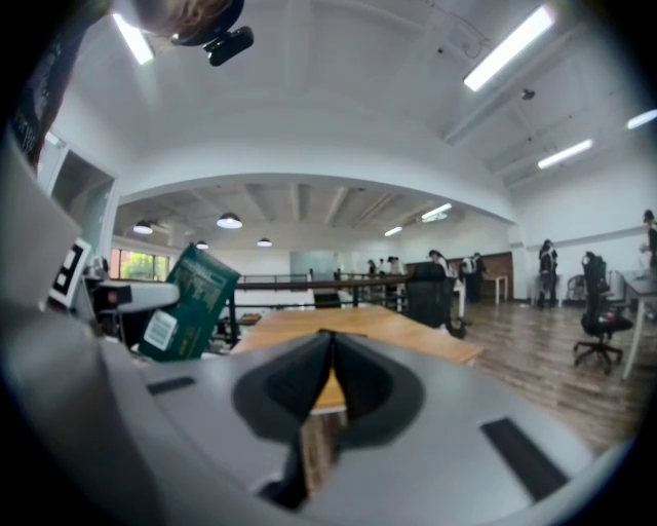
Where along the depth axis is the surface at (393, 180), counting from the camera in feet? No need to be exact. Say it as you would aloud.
Six feet

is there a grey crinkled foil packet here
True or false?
False

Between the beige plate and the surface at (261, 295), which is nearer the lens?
No beige plate visible

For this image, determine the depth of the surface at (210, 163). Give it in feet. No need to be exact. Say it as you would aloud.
Five feet

